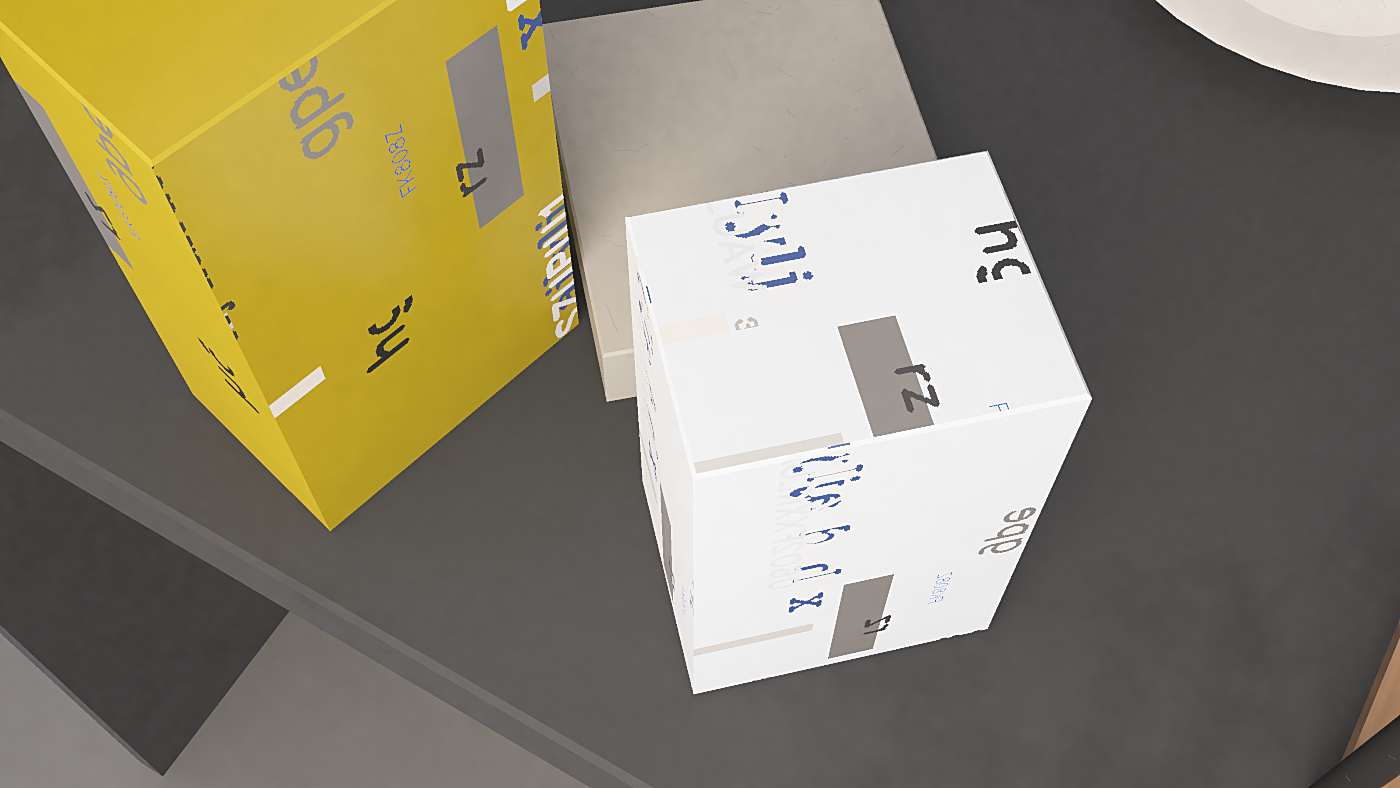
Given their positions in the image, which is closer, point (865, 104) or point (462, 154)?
point (462, 154)

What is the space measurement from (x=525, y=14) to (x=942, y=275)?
4.24 inches

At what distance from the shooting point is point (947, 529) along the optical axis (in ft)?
1.073

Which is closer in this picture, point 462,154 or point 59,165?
point 462,154

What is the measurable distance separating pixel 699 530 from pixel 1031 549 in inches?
5.46

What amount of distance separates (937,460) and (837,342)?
0.101 ft

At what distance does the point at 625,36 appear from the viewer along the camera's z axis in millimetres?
462

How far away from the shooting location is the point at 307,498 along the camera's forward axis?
396 mm

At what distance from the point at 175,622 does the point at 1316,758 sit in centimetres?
76.3

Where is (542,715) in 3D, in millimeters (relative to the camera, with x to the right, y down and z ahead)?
(-40, 81, 380)

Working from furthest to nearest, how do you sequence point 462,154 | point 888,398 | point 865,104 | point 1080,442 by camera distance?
point 865,104
point 1080,442
point 462,154
point 888,398

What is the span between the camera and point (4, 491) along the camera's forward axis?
748 mm

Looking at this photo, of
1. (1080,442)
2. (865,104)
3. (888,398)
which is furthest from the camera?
(865,104)

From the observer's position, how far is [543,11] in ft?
1.647

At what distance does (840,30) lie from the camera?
464 millimetres

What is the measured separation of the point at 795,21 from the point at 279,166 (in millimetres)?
215

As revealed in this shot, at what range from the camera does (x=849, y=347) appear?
29.2 cm

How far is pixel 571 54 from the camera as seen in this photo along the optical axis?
1.505 feet

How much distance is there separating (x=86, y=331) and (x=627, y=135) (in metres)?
0.168

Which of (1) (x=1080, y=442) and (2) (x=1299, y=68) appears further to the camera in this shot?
(2) (x=1299, y=68)

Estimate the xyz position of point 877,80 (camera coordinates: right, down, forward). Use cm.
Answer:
(5.4, -9.5, 45.4)

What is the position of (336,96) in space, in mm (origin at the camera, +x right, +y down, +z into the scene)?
(-72, -59, 297)

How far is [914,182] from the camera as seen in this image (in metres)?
0.313
